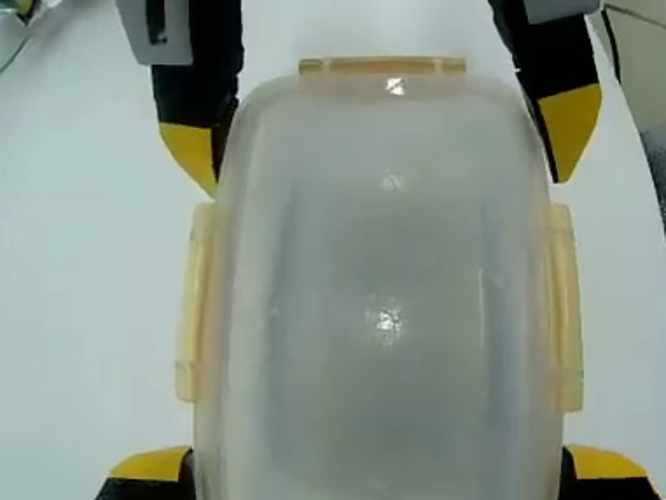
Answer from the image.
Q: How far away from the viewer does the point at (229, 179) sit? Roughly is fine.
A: The camera is separated from the point at (229, 179) by 14 cm.
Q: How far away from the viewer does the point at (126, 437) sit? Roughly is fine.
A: The camera is separated from the point at (126, 437) by 17 cm.
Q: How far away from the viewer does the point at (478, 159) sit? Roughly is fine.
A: The camera is separated from the point at (478, 159) by 13 cm.
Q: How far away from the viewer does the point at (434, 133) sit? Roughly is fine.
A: The camera is separated from the point at (434, 133) by 14 cm.
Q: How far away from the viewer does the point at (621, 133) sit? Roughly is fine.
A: The camera is separated from the point at (621, 133) by 18 cm.
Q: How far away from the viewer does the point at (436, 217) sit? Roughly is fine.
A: The camera is separated from the point at (436, 217) by 13 cm.
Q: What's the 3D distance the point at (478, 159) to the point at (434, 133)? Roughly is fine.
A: Measured point to point, the point at (478, 159) and the point at (434, 133) are 2 cm apart.
